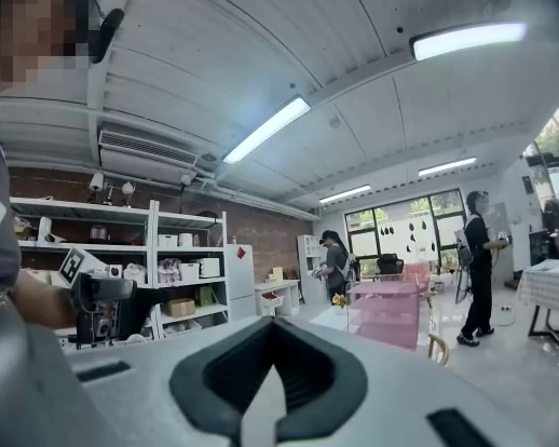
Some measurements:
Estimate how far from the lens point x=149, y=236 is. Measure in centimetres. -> approx. 156.8 centimetres
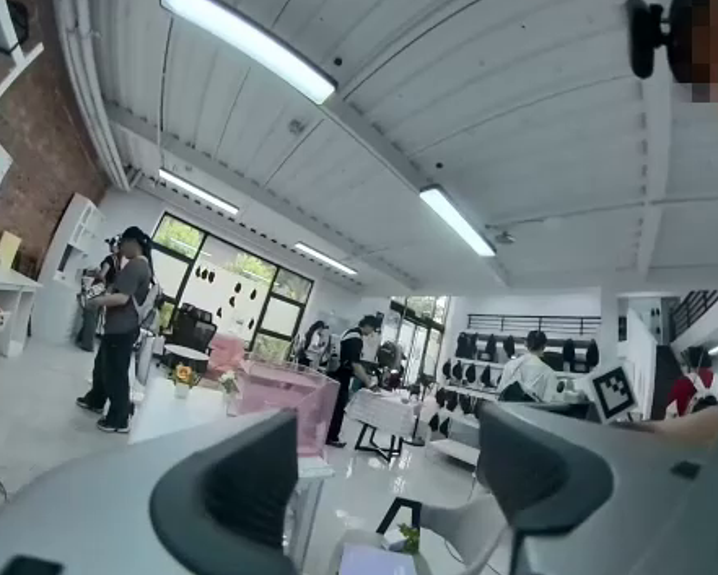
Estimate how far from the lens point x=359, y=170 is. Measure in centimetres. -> approx. 239.2 centimetres
